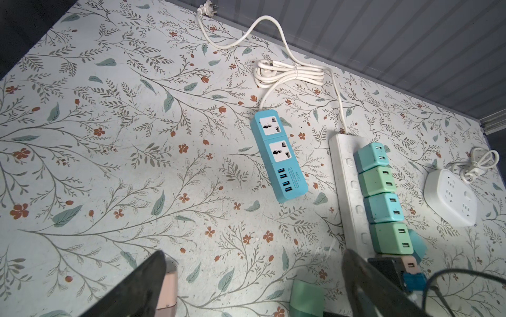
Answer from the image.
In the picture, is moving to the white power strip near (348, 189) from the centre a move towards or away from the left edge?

away from

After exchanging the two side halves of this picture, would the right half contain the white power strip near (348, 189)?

no

